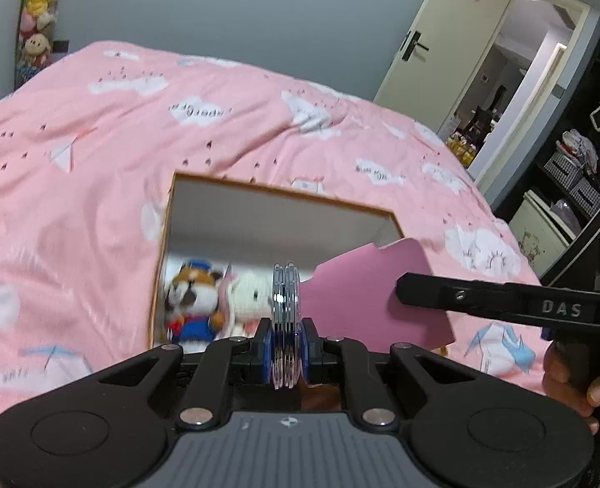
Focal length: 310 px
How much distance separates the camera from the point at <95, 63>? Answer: 69.9 cm, roughly.
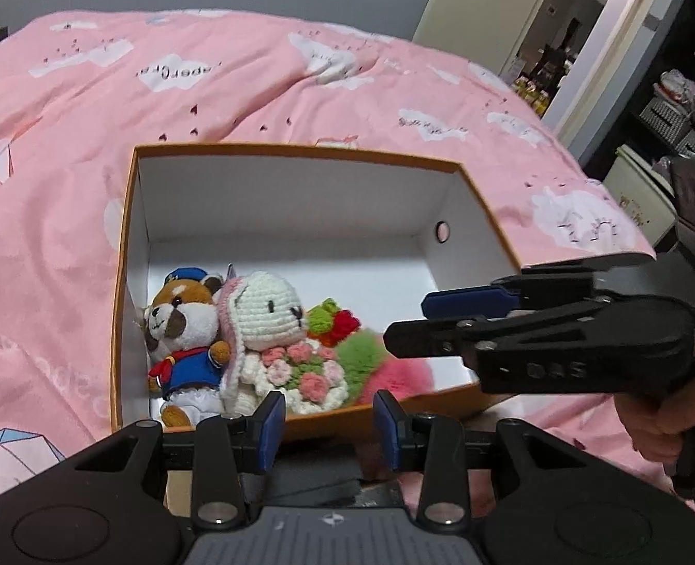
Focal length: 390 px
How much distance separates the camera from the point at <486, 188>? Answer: 47.4 cm, roughly.
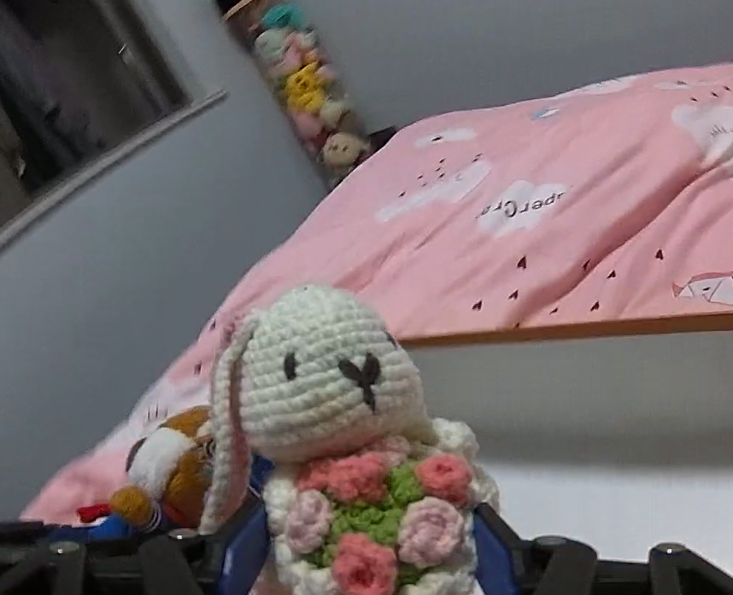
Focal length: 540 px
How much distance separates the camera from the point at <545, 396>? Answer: 38.8 cm, roughly.
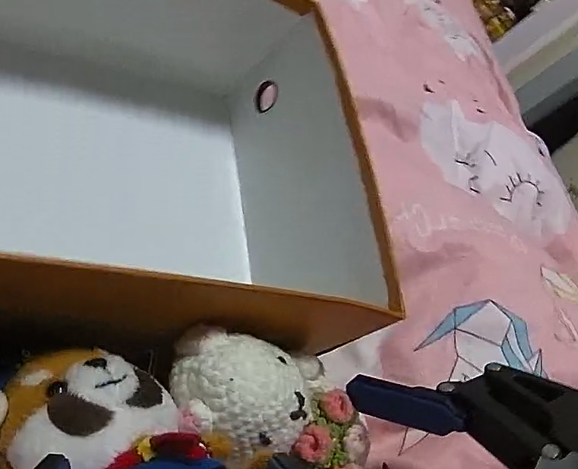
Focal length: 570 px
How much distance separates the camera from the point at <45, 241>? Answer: 28.5 cm, roughly.
